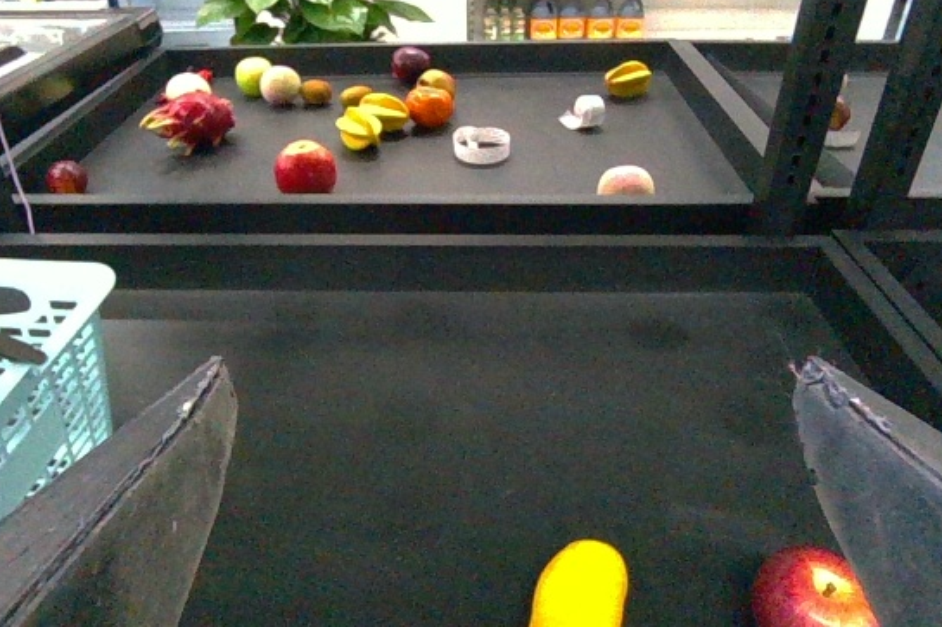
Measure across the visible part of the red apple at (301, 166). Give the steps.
Actual size: about 8.9 cm
Edges: (275, 166), (336, 166)
Size in pixels = 336 - 275 = 61 px
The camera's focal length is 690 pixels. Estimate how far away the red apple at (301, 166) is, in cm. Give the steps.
Depth = focal length * actual size / size in pixels = 690 * 8.9 / 61 = 100.7 cm
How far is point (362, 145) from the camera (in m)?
1.18
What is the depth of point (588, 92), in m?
1.40
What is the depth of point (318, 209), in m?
0.90
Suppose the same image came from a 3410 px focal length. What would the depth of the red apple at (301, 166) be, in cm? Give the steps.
Depth = focal length * actual size / size in pixels = 3410 * 8.9 / 61 = 497.5 cm
